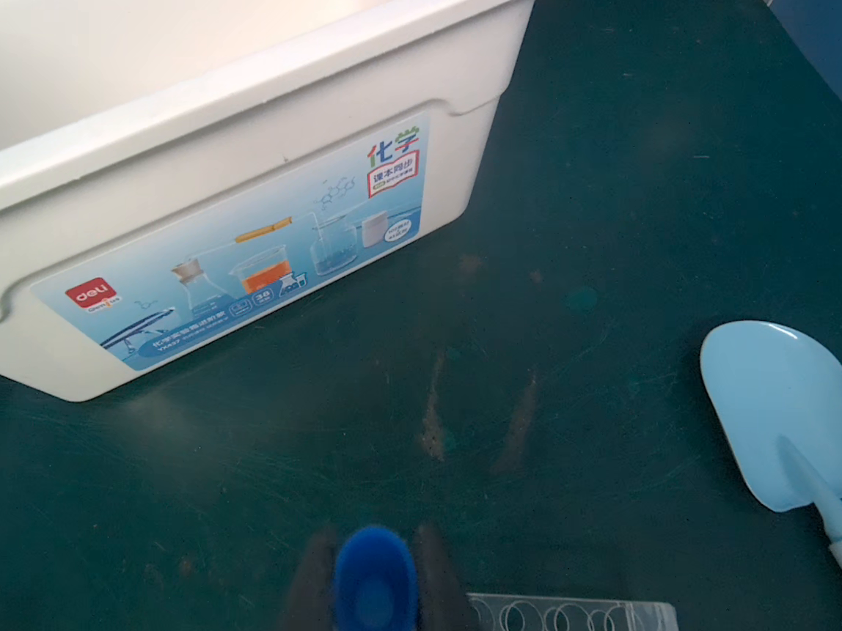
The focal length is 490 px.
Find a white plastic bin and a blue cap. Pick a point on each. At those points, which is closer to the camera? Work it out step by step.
White plastic bin: at (39, 91), depth ≈ 32.6 cm
Blue cap: at (376, 576), depth ≈ 7.8 cm
Depths: 7.8 < 32.6
Answer: blue cap
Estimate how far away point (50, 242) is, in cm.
17.7
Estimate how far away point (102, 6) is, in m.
0.31
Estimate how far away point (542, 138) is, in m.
0.37
